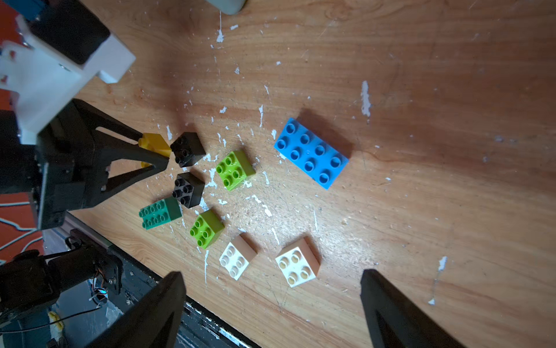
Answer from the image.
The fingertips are 114 millimetres off the table.
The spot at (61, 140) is 127 millimetres above the table.
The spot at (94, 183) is 112 millimetres above the table.
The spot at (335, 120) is 0 millimetres above the table.
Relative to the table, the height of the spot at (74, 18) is 126 millimetres.
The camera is 193 millimetres above the table.
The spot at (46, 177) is 141 millimetres above the table.
